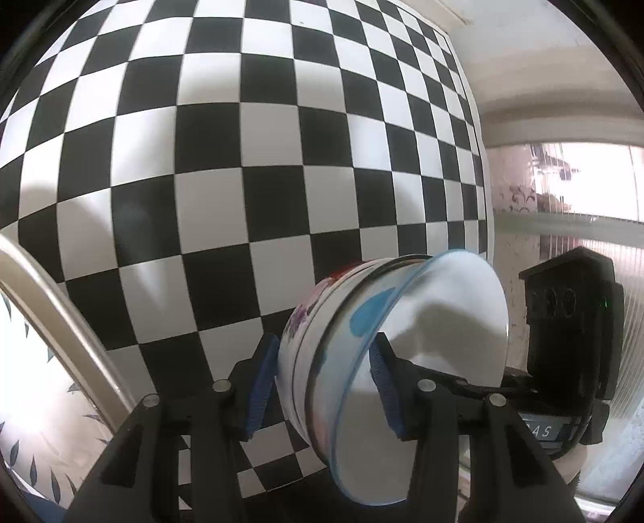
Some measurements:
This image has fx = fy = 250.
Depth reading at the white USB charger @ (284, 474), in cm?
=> The camera can't see the white USB charger from here.
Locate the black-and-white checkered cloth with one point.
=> (201, 161)
